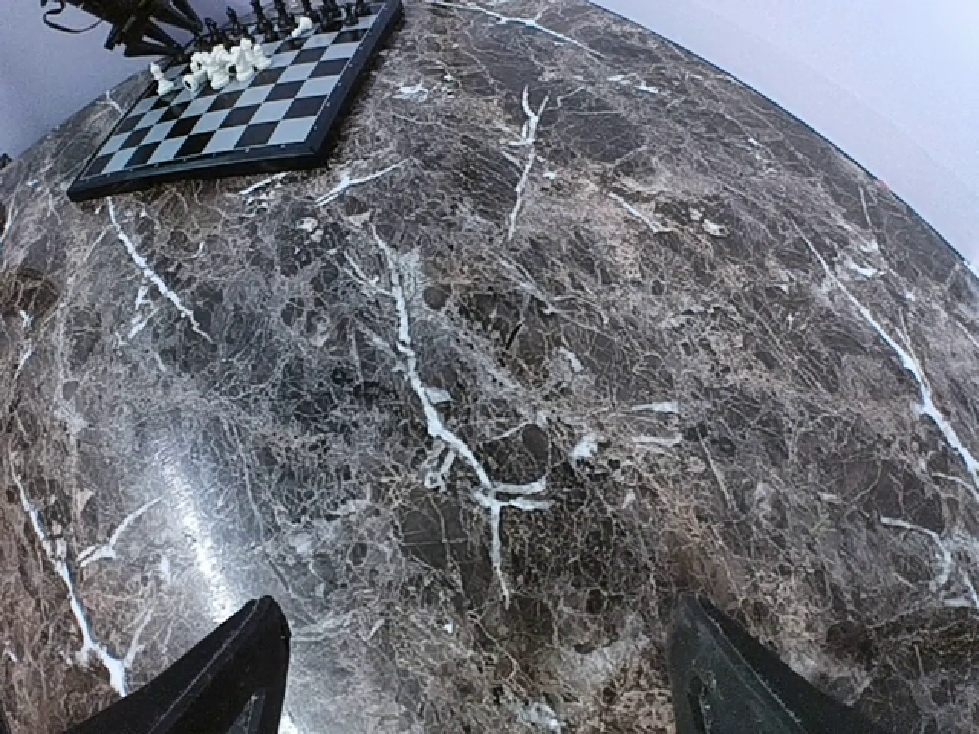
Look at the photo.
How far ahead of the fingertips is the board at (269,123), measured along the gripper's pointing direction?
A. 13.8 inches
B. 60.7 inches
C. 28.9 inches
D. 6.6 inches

A.

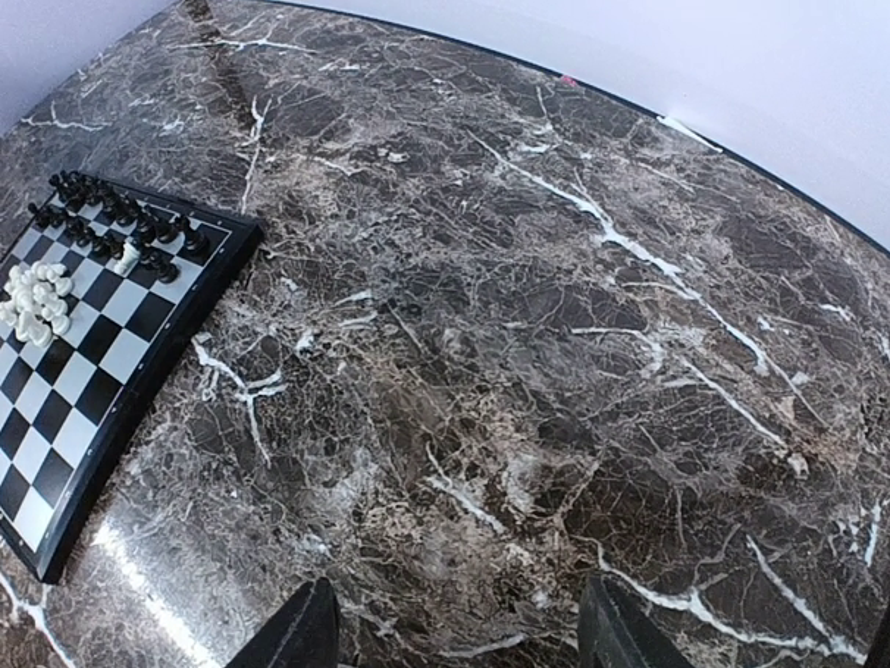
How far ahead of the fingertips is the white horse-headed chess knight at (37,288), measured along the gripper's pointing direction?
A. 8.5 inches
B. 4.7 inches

A.

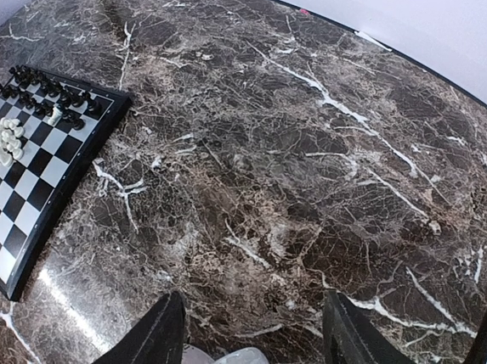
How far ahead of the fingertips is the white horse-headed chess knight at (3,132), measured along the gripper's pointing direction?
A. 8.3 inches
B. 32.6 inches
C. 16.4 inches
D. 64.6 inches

A.

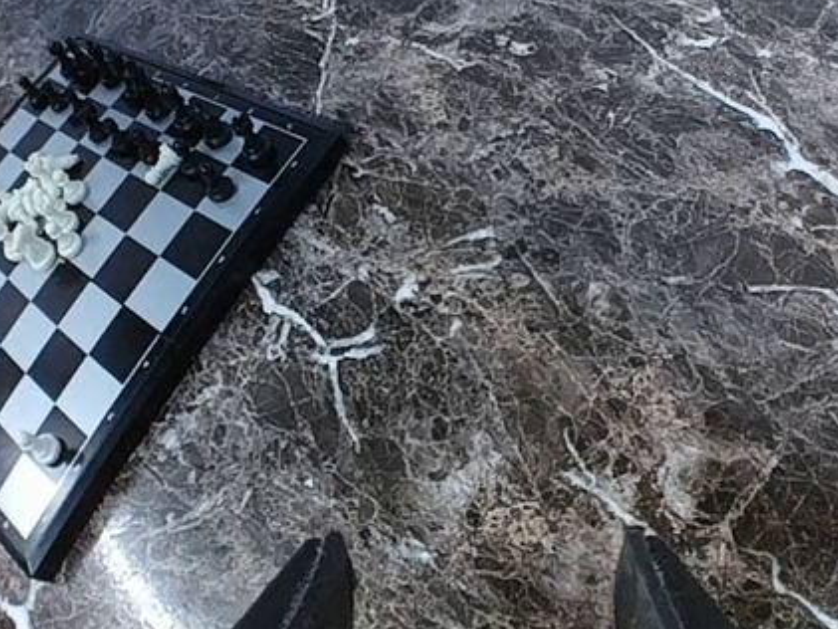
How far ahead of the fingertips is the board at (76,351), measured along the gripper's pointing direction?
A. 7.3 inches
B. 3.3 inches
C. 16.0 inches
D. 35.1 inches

A.

